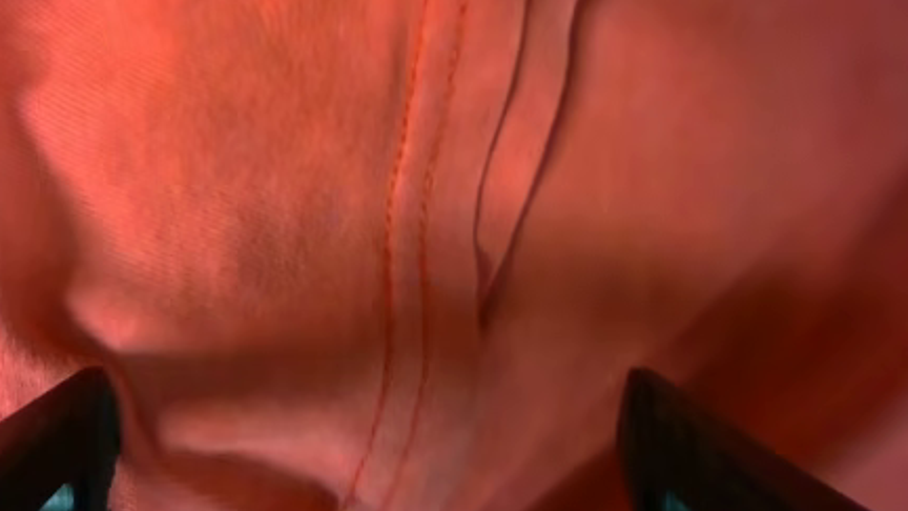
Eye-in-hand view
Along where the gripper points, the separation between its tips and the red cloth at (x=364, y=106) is 2.6 cm.
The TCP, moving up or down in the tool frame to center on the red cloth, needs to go 3.4 cm up.
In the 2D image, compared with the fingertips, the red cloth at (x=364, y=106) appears higher.
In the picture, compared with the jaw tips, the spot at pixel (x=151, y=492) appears lower.
